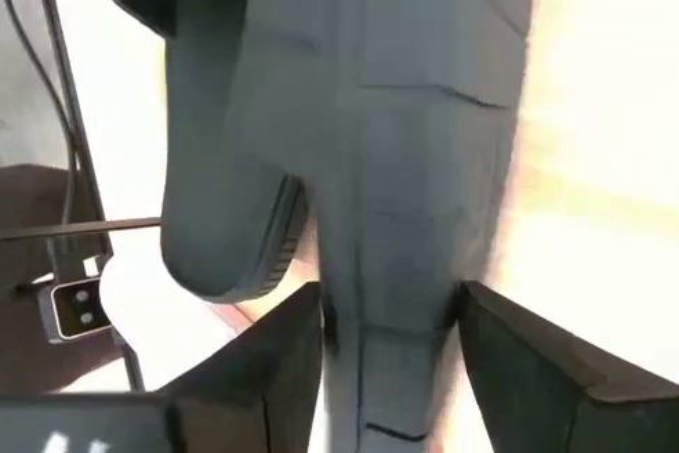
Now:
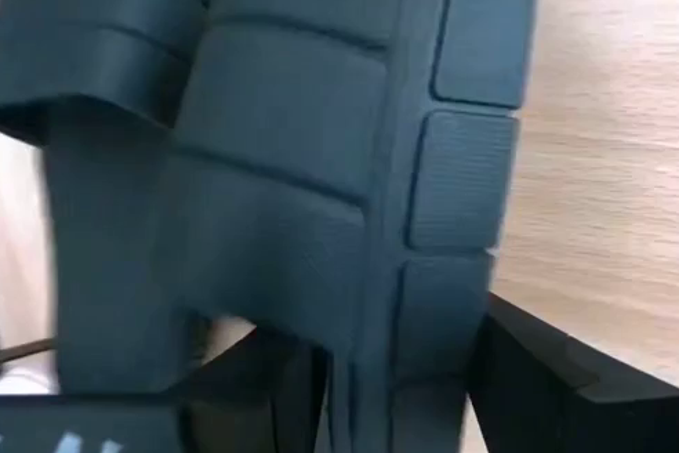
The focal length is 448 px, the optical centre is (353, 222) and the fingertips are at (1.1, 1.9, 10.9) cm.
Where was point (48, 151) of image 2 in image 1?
[170, 43]
